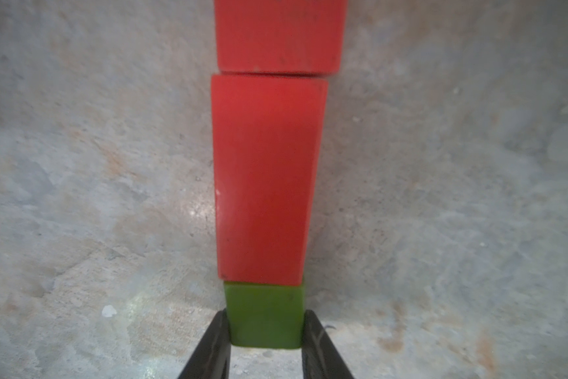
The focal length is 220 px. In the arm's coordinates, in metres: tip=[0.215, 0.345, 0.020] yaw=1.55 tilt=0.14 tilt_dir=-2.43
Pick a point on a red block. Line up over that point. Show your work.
Red block: at (266, 233)
Where the gripper would land: (266, 317)
Offset right in the image ≈ 0.000 m
Offset up in the image ≈ 0.045 m
Image right, in the arm's axes = (cos(yaw), sin(yaw)) = (cos(1.55), sin(1.55)) = (0.021, 1.000)
Image up, in the arm's axes = (-sin(yaw), cos(yaw)) = (-1.000, 0.021)
Move = offset right · image right + offset up · image up = 0.000 · (0.021, 1.000) + 0.045 · (-1.000, 0.021) = (-0.045, 0.001) m
Goal = tip + move = (0.215, 0.345) + (-0.045, 0.001) = (0.170, 0.346) m
Distance to move = √((-0.045)² + 0.001²) = 0.045 m
Already lined up (within 0.02 m)? 0.045 ≥ 0.02, so no
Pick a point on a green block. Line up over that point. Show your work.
Green block: at (264, 308)
Where the gripper would land: (266, 317)
Offset right in the image ≈ 0.000 m
Offset up in the image ≈ 0.015 m
Image right, in the arm's axes = (cos(yaw), sin(yaw)) = (cos(1.55), sin(1.55)) = (0.021, 1.000)
Image up, in the arm's axes = (-sin(yaw), cos(yaw)) = (-1.000, 0.021)
Move = offset right · image right + offset up · image up = 0.000 · (0.021, 1.000) + 0.015 · (-1.000, 0.021) = (-0.015, 0.000) m
Goal = tip + move = (0.215, 0.345) + (-0.015, 0.000) = (0.200, 0.345) m
Distance to move = √((-0.015)² + 0.000²) = 0.015 m
Already lined up (within 0.02 m)? 0.015 < 0.02, so yes
